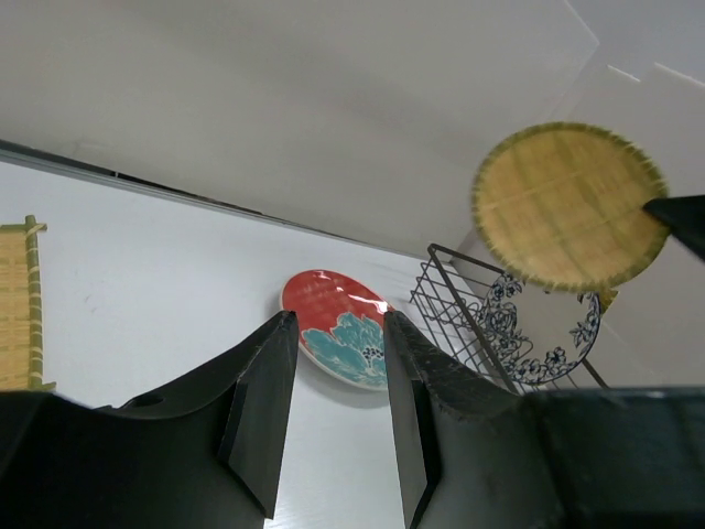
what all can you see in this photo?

there's a red plate with a teal flower, a black wire rack with a blue and white patterned plate in it, a round woven bamboo-looking piece, part of a woven mat on the left, a white table and dark gripper fingers.

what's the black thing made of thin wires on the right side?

it's a wire rack, like a dish rack.

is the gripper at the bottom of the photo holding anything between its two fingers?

no, its fingers are open and there's nothing gripped between them.

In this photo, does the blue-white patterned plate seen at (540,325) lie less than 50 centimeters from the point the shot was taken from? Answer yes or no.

No

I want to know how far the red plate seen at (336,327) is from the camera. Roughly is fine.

59 centimeters

